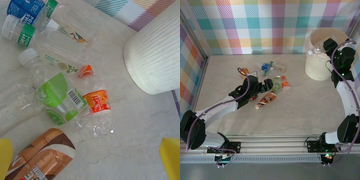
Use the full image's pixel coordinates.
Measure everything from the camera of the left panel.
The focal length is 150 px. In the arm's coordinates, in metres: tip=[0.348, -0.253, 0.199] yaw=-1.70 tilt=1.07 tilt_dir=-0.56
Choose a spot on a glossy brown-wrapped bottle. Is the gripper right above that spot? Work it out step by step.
Glossy brown-wrapped bottle: pixel (41, 153)
Spot straight below the gripper: (24, 155)
Offset right in the image ≈ 0.019 m
Offset up in the image ≈ 0.002 m
Image right, in the arm's axes = (cos(yaw), sin(yaw)) = (cos(-1.70), sin(-1.70)) = (-0.129, -0.992)
Image up, in the arm's axes = (-sin(yaw), cos(yaw)) = (0.992, -0.129)
Move = offset right · image right + offset up · image up = 0.019 · (-0.129, -0.992) + 0.002 · (0.992, -0.129) = (0.000, -0.019) m
Target = tip + move = (0.348, -0.253) + (0.000, -0.019) = (0.348, -0.272) m
Distance to move = √(0.000² + (-0.019)²) = 0.019 m
Lined up (within 0.02 m)? 0.019 < 0.02, so yes
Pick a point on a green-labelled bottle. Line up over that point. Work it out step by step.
Green-labelled bottle: pixel (60, 99)
Spot straight below the gripper: (24, 155)
Offset right in the image ≈ 0.040 m
Offset up in the image ≈ 0.083 m
Image right, in the arm's axes = (cos(yaw), sin(yaw)) = (cos(-1.70), sin(-1.70)) = (-0.129, -0.992)
Image up, in the arm's axes = (-sin(yaw), cos(yaw)) = (0.992, -0.129)
Move = offset right · image right + offset up · image up = 0.040 · (-0.129, -0.992) + 0.083 · (0.992, -0.129) = (0.077, -0.050) m
Target = tip + move = (0.348, -0.253) + (0.077, -0.050) = (0.425, -0.303) m
Distance to move = √(0.077² + (-0.050)²) = 0.092 m
Lined up already (within 0.02 m)? 0.092 ≥ 0.02, so no
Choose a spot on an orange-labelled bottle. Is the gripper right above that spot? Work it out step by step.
Orange-labelled bottle: pixel (96, 103)
Spot straight below the gripper: (24, 155)
Offset right in the image ≈ 0.118 m
Offset up in the image ≈ 0.096 m
Image right, in the arm's axes = (cos(yaw), sin(yaw)) = (cos(-1.70), sin(-1.70)) = (-0.129, -0.992)
Image up, in the arm's axes = (-sin(yaw), cos(yaw)) = (0.992, -0.129)
Move = offset right · image right + offset up · image up = 0.118 · (-0.129, -0.992) + 0.096 · (0.992, -0.129) = (0.080, -0.129) m
Target = tip + move = (0.348, -0.253) + (0.080, -0.129) = (0.428, -0.382) m
Distance to move = √(0.080² + (-0.129)²) = 0.152 m
Lined up (within 0.02 m)? 0.152 ≥ 0.02, so no
